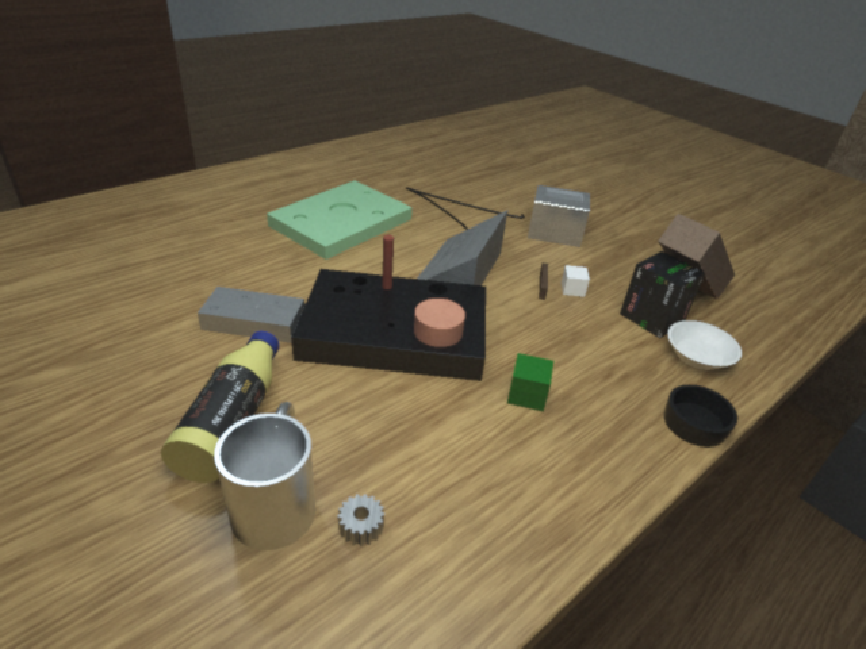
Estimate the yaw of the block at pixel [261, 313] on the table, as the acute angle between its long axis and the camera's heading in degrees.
86
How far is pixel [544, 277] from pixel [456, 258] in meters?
0.117
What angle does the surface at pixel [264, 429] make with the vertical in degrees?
0
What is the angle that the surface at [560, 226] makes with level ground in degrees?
90
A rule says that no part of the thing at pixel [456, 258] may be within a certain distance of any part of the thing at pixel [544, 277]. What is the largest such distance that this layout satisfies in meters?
0.061
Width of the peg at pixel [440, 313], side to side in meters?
0.052
